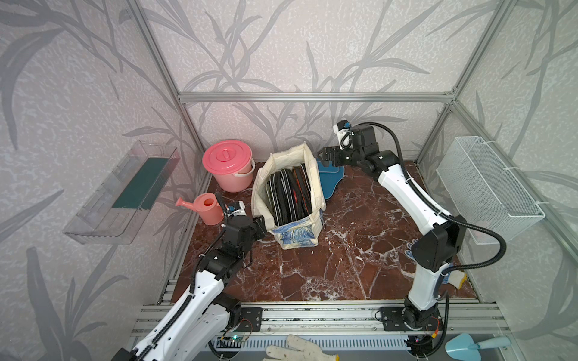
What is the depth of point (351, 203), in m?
1.057
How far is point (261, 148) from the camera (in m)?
1.203
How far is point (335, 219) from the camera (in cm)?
100.1
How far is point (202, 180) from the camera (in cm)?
121.3
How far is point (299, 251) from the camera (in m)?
0.910
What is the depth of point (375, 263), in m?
0.878
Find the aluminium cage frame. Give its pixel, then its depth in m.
(204, 166), 0.964 m
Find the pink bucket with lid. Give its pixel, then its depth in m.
(231, 163), 0.974 m
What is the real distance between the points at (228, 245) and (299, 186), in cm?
40.0
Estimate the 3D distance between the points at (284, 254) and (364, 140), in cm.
56.0
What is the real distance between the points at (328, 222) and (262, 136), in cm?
55.0
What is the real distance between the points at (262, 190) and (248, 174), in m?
0.126
